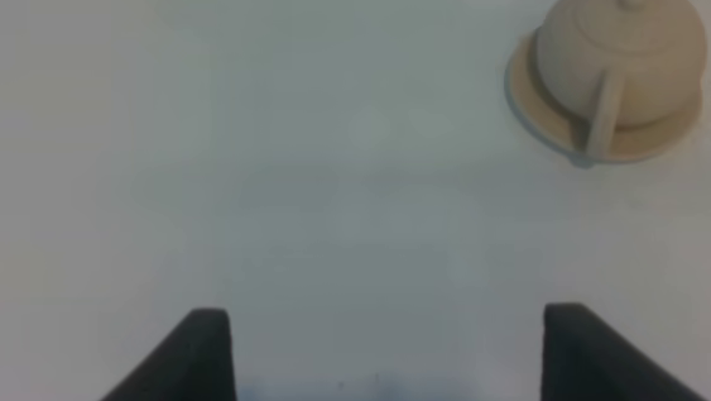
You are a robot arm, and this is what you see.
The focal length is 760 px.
Tell me the distance from the camera to the tan teapot.
Answer: 39.5 centimetres
Left or right: which way must the jaws travel to line up with the tan teapot?
Answer: right
